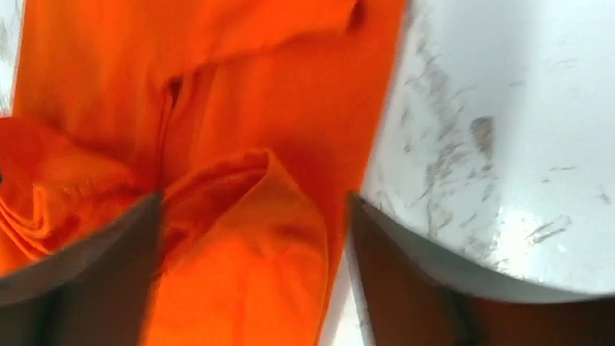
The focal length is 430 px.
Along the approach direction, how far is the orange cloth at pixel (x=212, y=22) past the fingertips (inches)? 2.9 inches
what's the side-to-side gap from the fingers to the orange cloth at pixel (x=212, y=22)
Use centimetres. left: 1.8 centimetres
